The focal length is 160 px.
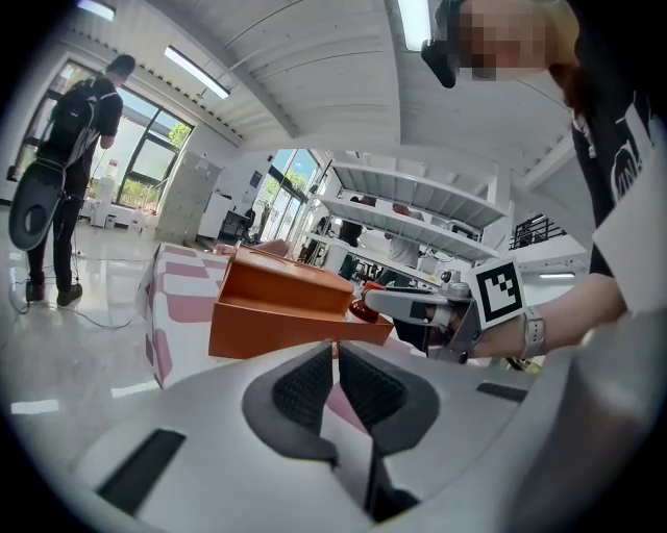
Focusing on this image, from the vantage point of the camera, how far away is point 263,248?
4.772ft

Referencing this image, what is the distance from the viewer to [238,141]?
2.95 m

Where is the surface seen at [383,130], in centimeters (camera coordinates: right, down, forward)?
(71.9, -201.5, 184.3)

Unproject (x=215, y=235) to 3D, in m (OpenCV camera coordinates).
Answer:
(-2.791, -0.726, 3.152)

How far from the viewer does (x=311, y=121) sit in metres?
2.08

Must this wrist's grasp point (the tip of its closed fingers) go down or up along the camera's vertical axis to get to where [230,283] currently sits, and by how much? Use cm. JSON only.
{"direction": "up", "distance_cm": 2.7}

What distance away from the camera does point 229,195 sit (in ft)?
11.46

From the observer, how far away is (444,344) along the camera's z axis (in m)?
0.16

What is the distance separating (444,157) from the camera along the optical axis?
1.62 m

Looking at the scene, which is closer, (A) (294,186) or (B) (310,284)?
(B) (310,284)

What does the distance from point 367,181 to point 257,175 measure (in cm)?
389.3

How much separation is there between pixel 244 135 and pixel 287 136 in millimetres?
1461

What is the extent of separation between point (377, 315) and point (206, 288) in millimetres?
275

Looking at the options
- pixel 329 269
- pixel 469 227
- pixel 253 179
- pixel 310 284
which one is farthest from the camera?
pixel 253 179

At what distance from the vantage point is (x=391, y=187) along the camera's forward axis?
64.32 inches

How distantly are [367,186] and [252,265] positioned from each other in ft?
6.49

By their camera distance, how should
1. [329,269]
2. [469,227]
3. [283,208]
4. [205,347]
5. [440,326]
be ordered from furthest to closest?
[283,208] → [469,227] → [329,269] → [440,326] → [205,347]

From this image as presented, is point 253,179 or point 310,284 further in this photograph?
point 253,179

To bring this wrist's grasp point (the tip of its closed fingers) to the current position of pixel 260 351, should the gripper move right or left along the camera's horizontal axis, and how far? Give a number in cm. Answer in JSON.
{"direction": "left", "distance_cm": 8.0}

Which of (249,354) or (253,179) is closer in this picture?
(249,354)

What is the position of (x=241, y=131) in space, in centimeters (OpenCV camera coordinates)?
(-219.9, -320.6, 271.6)

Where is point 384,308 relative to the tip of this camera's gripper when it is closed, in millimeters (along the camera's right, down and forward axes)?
(55, 0, 80)

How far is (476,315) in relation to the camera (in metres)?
0.13

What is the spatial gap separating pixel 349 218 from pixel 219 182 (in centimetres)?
349.1

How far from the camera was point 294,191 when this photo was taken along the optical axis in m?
5.89

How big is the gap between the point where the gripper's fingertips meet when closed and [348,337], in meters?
0.09

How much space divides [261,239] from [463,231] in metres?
5.57
